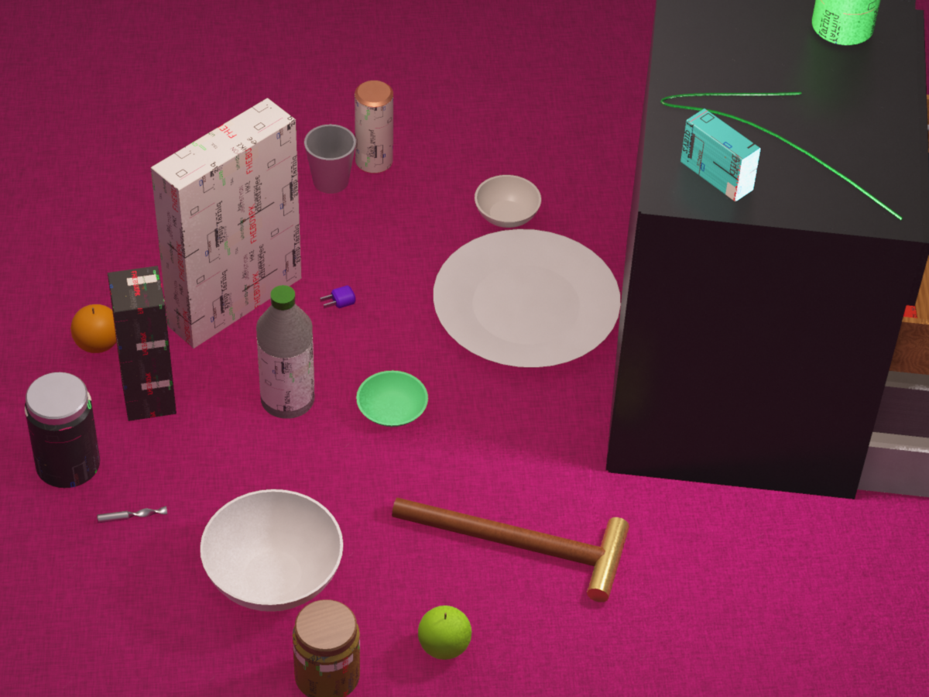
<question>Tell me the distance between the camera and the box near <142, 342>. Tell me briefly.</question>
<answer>The depth at the box near <142, 342> is 2.71m.</answer>
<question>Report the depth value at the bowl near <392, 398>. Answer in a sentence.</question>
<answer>The z-distance from the camera to the bowl near <392, 398> is 2.84m.</answer>
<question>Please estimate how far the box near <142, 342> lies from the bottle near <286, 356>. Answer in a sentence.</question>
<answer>A straight line from the box near <142, 342> to the bottle near <286, 356> would be 0.18m long.</answer>
